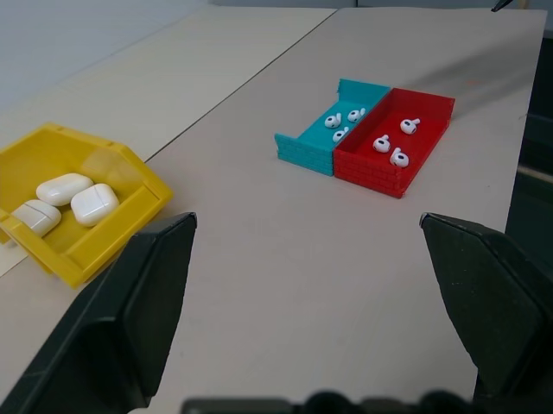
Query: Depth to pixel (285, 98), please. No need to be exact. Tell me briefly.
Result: 48 centimetres.
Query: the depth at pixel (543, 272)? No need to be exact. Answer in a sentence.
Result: It's about 7 centimetres away.
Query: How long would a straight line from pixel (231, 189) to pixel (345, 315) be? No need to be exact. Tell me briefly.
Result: approx 18 centimetres
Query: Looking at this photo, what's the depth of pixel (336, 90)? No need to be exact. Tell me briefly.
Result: 48 centimetres, roughly.
